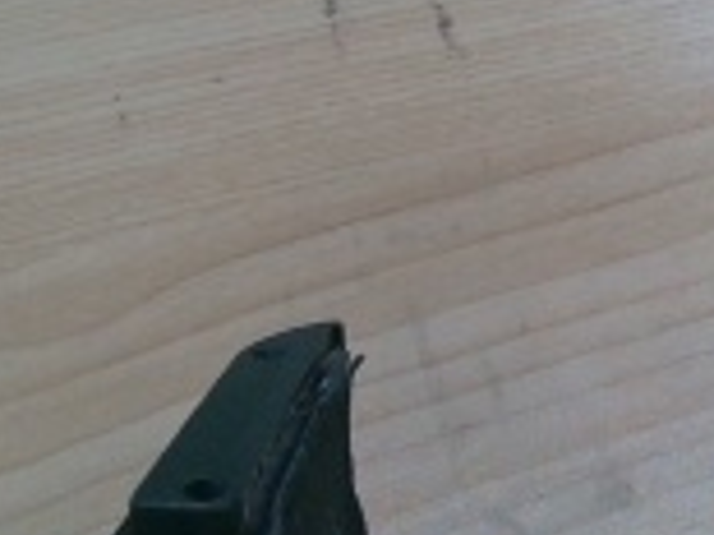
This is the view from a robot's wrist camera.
**Question:** Of point <532, 126> and point <568, 491>, which sits deeper in the scene?
**Answer:** My answer is point <532, 126>.

**Question:** Of point <39, 412> and point <458, 66>, which sits deeper in the scene?
**Answer:** My answer is point <458, 66>.

**Question:** Of point <426, 348> and point <315, 149>, which sits deeper in the scene?
**Answer:** My answer is point <315, 149>.

**Question:** Given 10 inches, is point <389, 191> nearer the camera than that?
**Answer:** Yes.

**Question:** How far does point <315, 149> sit from point <389, 191> (inches)?
**Answer:** roughly 0.7 inches

**Question:** What's the 3D distance point <568, 491> to point <39, 412> (inches)?
**Answer:** 3.2 inches

